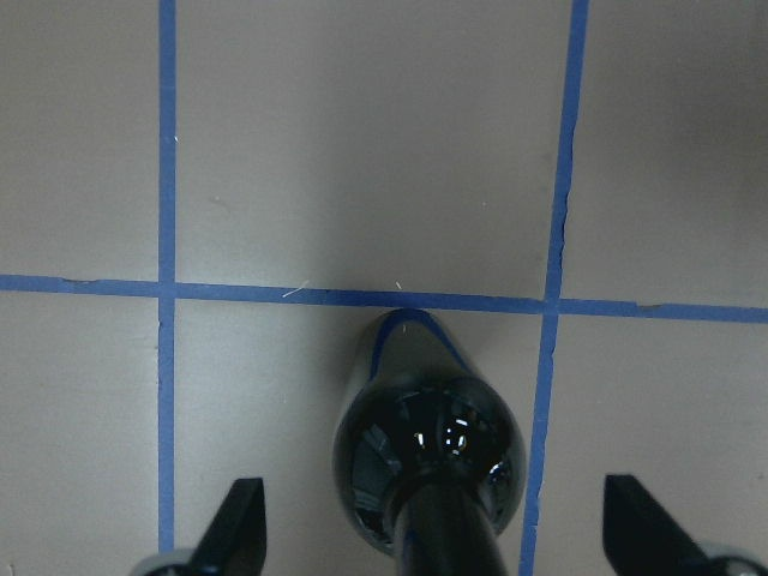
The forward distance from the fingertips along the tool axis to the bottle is 20 mm.
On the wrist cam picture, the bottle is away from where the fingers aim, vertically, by 2 mm up.
